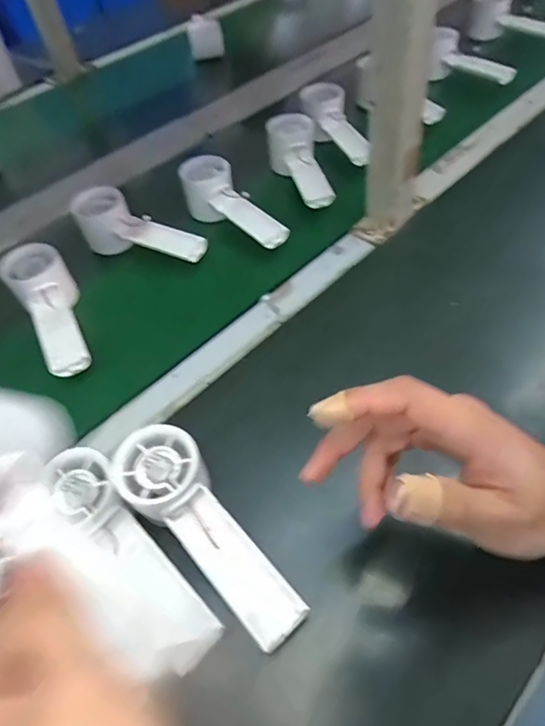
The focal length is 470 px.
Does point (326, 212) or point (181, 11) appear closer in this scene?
point (326, 212)

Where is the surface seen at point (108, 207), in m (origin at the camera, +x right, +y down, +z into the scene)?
(-0.184, -0.174, 0.523)

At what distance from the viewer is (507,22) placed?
778mm

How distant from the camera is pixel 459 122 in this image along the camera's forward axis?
788 mm

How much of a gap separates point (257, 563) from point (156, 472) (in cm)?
9.1

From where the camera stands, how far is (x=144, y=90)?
35.22 inches

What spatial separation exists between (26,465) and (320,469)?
0.137 meters

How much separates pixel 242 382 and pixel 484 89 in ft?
1.894

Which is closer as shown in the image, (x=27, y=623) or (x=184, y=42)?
(x=27, y=623)

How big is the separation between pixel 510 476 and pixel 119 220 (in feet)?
1.545

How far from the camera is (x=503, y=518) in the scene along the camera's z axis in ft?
0.666

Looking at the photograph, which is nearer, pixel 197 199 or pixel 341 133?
pixel 197 199

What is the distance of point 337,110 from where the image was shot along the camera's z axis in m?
0.629

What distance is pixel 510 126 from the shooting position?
0.659 metres

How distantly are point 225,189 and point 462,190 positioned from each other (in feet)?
0.901

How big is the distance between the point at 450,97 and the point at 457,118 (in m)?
0.044

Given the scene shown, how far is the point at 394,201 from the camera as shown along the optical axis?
0.499 meters

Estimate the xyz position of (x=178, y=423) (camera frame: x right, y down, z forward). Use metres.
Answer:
(-0.108, 0.070, 0.537)

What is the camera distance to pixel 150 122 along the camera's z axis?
0.950m

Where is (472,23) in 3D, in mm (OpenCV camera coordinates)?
(358, -607, 833)

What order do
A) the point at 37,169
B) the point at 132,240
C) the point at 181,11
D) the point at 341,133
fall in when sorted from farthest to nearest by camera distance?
the point at 181,11 > the point at 37,169 > the point at 341,133 > the point at 132,240

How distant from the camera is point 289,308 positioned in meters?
0.469

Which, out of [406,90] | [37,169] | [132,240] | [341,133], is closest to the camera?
[406,90]
